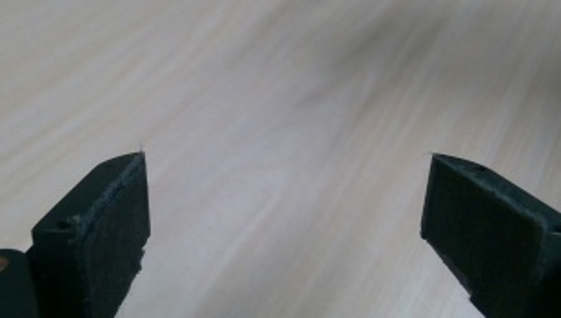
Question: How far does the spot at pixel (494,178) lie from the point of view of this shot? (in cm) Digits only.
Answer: 8.5

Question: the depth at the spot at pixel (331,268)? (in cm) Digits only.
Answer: 20.6

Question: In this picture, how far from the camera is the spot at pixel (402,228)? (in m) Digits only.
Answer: 0.222

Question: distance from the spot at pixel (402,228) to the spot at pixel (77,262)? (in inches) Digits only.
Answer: 7.5

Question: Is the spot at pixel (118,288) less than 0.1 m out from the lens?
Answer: yes

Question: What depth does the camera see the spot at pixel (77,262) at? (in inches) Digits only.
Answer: 2.5

